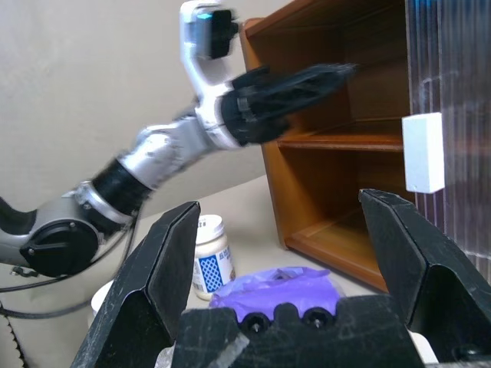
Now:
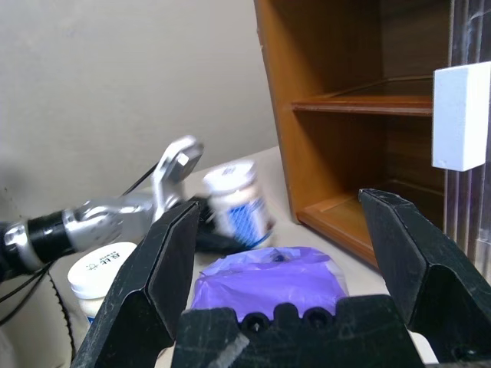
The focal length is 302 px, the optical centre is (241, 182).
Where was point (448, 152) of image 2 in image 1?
[417, 178]
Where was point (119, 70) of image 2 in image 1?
[98, 109]
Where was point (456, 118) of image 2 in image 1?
[421, 153]
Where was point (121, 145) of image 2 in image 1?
hidden
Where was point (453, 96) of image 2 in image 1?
[418, 137]
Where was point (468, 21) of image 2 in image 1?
[421, 84]
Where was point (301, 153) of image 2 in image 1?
[287, 185]
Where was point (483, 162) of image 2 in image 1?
[443, 186]
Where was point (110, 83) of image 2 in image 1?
[88, 122]
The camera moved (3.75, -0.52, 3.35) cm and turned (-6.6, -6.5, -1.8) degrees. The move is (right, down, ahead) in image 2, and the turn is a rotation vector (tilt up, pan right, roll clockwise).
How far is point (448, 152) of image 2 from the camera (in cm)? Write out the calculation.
In image 1: (417, 178)
Lens distortion: small
Without the rotation = (417, 178) rotated by (6.6, 6.5, 1.8) degrees = (469, 148)
Disparity in x = 469 − 448 = 21 px
Pixels from centre = 469 − 241 = 228 px
Depth = (focal length × move right − pixels from centre × move ahead) ÷ disparity = (302 × 3.75 − 228 × 3.35) ÷ 21 = (1132.5 − 763.8) ÷ 21 = 368.7 ÷ 21 = 17.6 cm
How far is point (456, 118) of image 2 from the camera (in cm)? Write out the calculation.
In image 1: (421, 153)
Lens distortion: small
Without the rotation = (421, 153) rotated by (6.6, 6.5, 1.8) degrees = (476, 120)
Disparity in x = 476 − 456 = 20 px
Pixels from centre = 476 − 241 = 235 px
Depth = (focal length × move right − pixels from centre × move ahead) ÷ disparity = (302 × 3.75 − 235 × 3.35) ÷ 20 = (1132.5 − 787.25) ÷ 20 = 345.25 ÷ 20 = 17.3 cm
